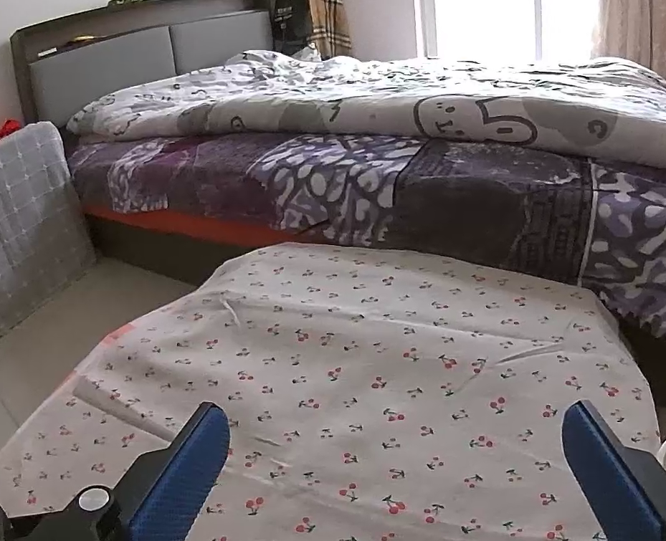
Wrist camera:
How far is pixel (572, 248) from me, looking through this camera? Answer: 48.8 cm.
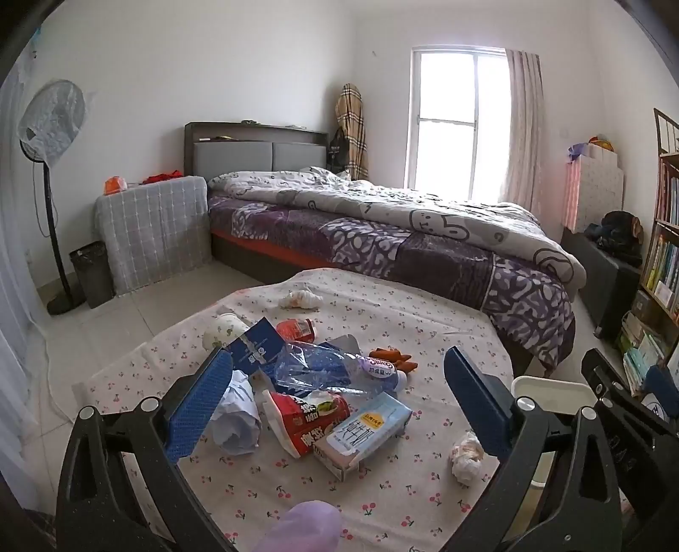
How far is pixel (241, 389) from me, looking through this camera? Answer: 25.5 cm.
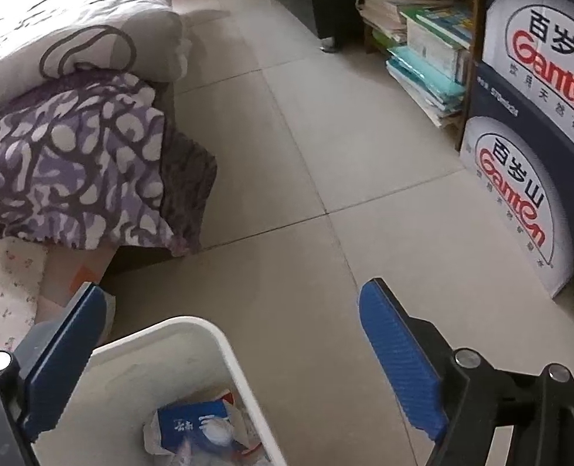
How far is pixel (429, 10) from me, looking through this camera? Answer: 66.9 cm.
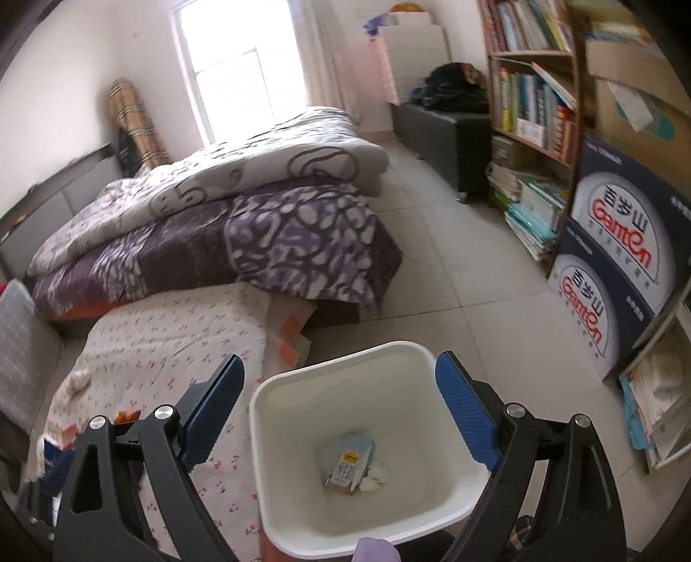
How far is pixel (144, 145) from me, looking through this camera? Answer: 173.8 cm.
